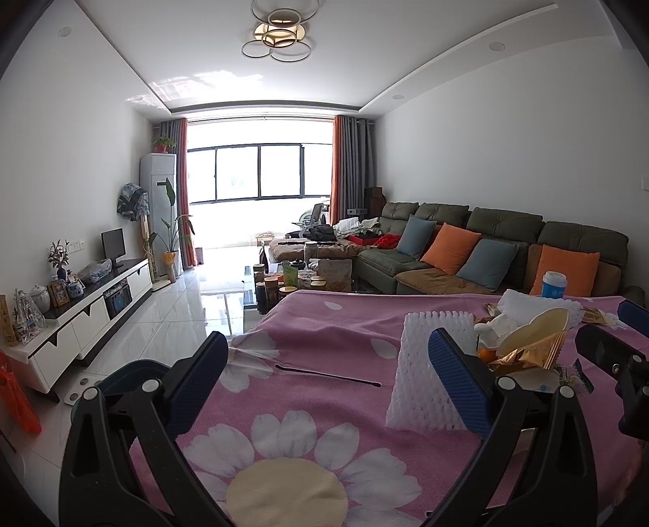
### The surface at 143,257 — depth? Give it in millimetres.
2469 mm.

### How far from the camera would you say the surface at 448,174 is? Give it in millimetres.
2194 mm.

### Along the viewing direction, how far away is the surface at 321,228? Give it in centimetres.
309.0 cm.

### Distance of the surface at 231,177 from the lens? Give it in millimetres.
4439 mm.

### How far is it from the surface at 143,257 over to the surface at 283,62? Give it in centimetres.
273.0 cm.

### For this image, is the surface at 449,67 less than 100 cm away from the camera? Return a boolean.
False

